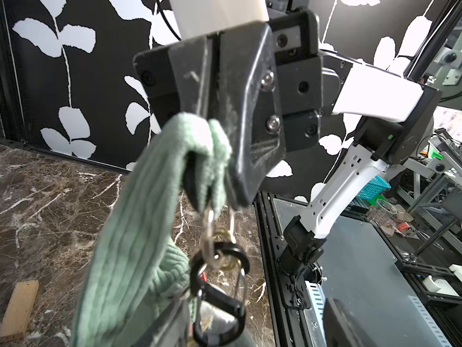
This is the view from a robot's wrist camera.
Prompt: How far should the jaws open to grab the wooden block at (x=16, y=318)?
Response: 3.3 cm

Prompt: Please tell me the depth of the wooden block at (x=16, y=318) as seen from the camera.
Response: 30.0 cm

